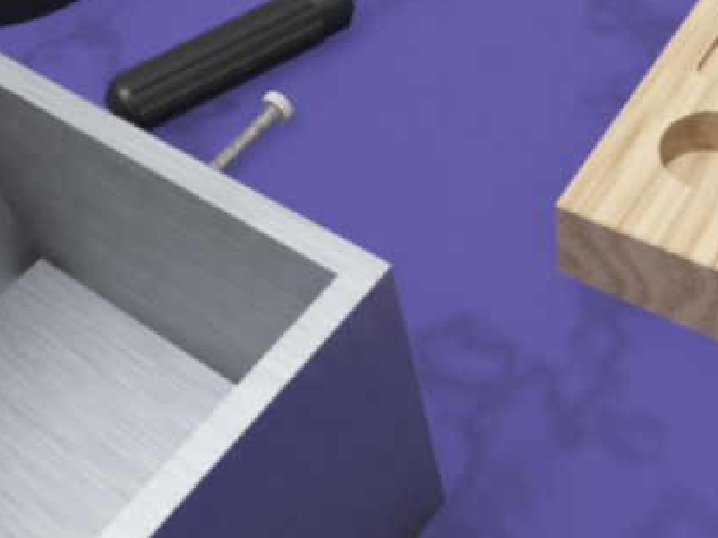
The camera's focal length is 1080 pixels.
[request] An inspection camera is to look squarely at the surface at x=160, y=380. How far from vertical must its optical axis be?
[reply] 0°
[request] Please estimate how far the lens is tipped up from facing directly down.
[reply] 38°
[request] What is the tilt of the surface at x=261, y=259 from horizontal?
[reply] 90°
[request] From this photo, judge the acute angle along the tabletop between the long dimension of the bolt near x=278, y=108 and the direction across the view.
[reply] 52°
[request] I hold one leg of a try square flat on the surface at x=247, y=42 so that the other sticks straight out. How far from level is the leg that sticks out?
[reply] 38°
